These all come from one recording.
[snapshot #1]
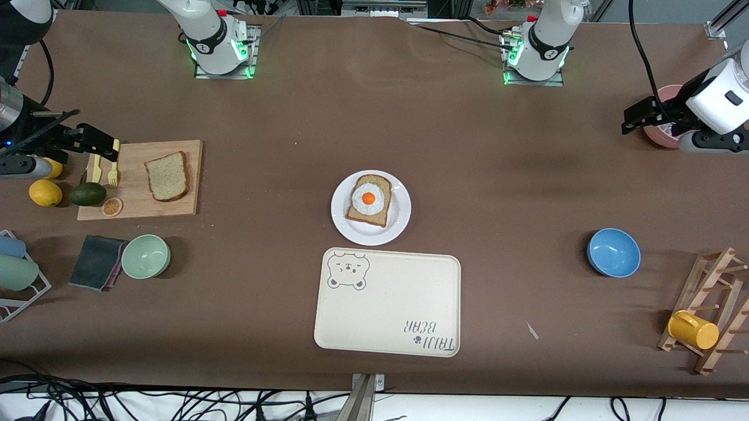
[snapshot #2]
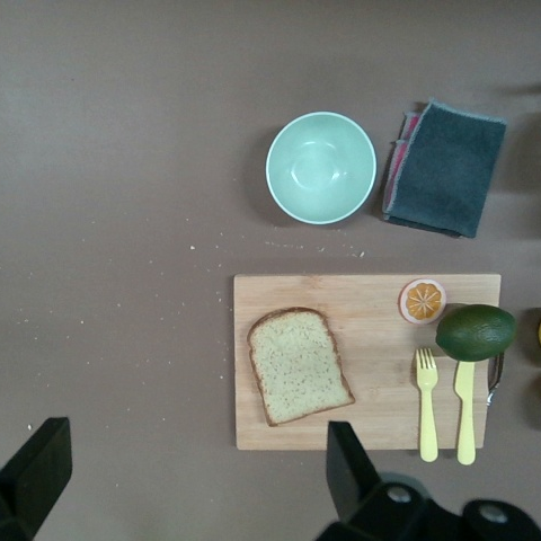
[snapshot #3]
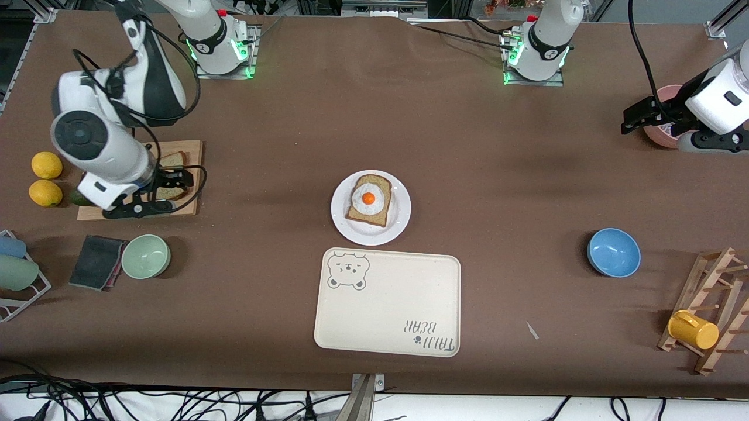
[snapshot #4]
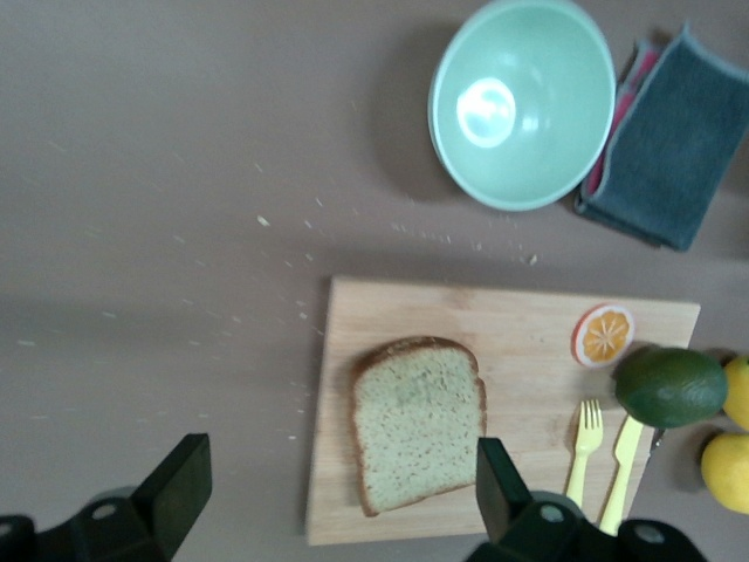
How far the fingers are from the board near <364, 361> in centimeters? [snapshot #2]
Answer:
approximately 43.6 cm
